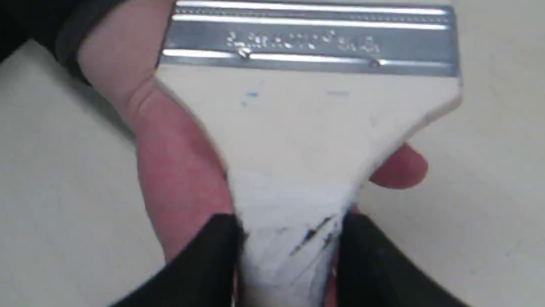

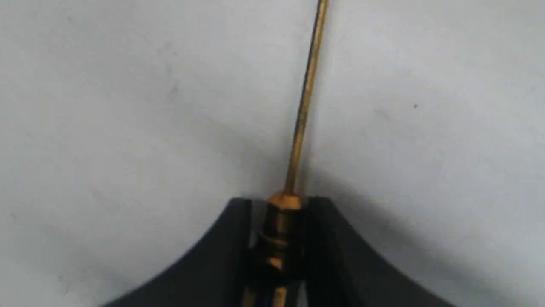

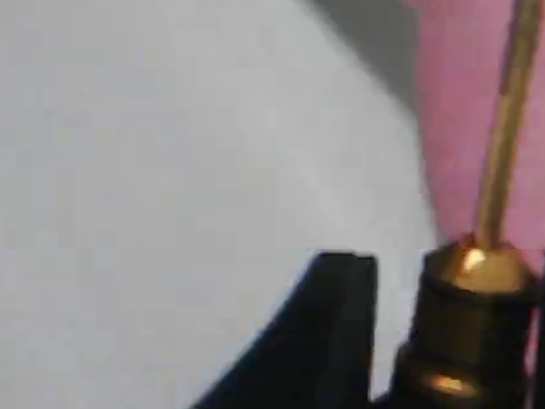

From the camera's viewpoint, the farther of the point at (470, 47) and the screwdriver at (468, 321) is the point at (470, 47).
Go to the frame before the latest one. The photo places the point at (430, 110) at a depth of 0.11 m.
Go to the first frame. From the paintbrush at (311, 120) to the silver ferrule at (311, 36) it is 0.02 m.
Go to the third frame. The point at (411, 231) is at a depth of 0.34 m.
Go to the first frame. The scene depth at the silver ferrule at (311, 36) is 0.11 m.
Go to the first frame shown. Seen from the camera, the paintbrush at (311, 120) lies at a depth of 0.11 m.
